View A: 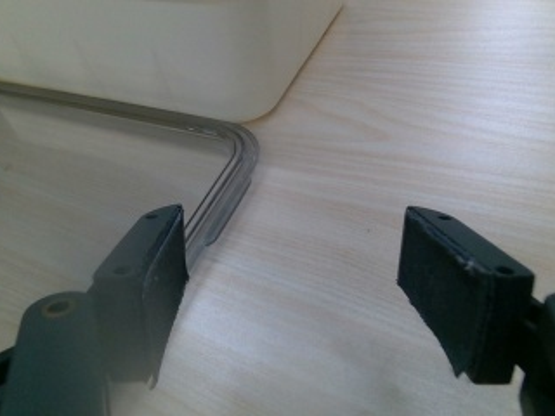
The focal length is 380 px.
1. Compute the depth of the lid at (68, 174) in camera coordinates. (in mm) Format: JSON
{"estimate_mm": 208}
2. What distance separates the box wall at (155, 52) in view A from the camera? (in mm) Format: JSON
{"estimate_mm": 196}
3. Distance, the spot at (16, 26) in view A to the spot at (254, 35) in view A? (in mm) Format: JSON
{"estimate_mm": 158}
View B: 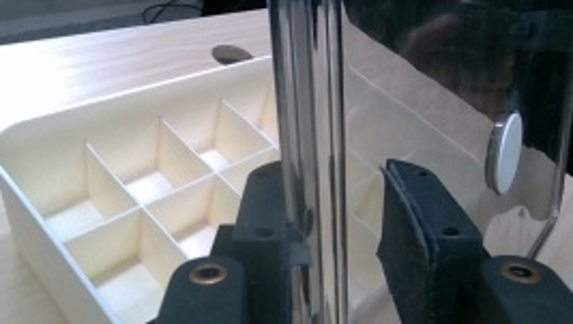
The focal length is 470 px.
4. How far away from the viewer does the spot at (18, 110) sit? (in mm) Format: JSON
{"estimate_mm": 368}
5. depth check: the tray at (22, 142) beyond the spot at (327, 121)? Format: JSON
{"estimate": true}
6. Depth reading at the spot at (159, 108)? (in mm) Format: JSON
{"estimate_mm": 328}
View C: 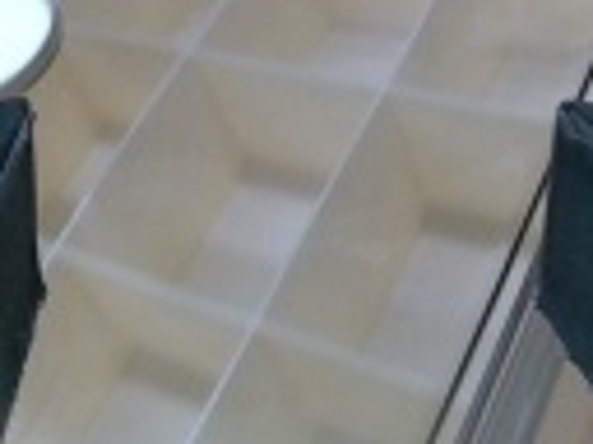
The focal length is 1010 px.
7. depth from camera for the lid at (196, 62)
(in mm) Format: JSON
{"estimate_mm": 254}
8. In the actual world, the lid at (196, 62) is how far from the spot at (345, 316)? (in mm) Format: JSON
{"estimate_mm": 74}
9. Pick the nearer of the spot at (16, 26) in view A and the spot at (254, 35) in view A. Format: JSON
{"estimate": "spot at (254, 35) in view A"}
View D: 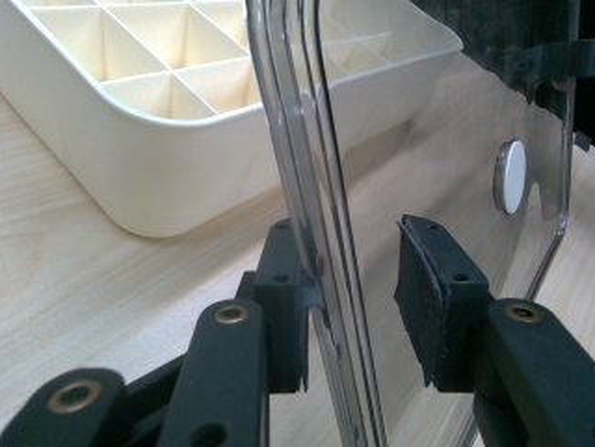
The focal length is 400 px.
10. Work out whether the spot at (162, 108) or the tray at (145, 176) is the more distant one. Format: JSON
{"estimate": "spot at (162, 108)"}
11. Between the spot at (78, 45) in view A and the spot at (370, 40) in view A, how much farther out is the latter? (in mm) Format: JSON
{"estimate_mm": 51}
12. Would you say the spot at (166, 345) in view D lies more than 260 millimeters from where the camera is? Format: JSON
{"estimate": false}
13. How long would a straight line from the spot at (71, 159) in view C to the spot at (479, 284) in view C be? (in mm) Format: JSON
{"estimate_mm": 121}
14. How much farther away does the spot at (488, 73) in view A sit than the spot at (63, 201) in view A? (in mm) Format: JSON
{"estimate_mm": 33}
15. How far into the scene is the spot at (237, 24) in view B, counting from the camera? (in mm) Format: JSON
{"estimate_mm": 580}
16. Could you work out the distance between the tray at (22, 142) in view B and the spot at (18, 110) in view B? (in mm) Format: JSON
{"estimate_mm": 127}
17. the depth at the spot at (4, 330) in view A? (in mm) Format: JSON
{"estimate_mm": 150}
